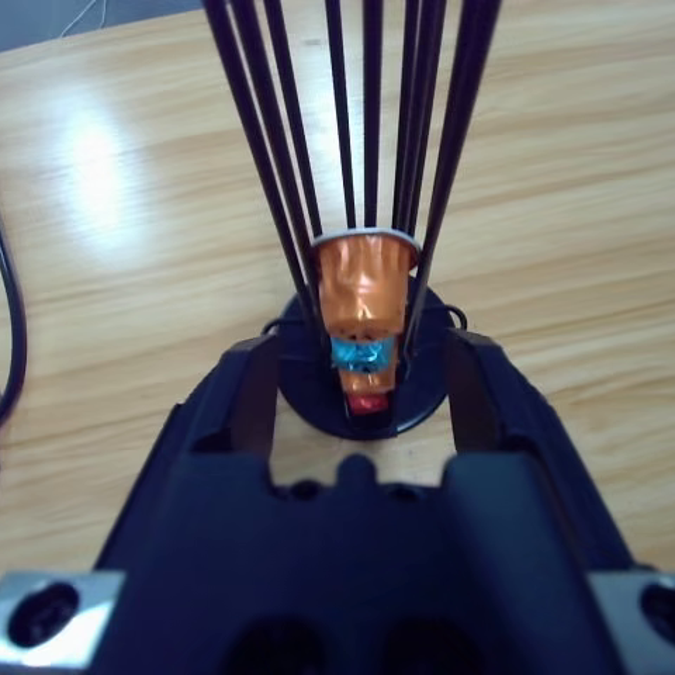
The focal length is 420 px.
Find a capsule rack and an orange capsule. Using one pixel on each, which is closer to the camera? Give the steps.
Capsule rack: pixel (301, 369), depth ≈ 24.0 cm
Orange capsule: pixel (363, 290), depth ≈ 11.6 cm
Compare the depths: 11.6 < 24.0
Answer: orange capsule
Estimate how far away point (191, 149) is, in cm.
31.0
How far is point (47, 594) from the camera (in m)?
0.05
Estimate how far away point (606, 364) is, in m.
0.24
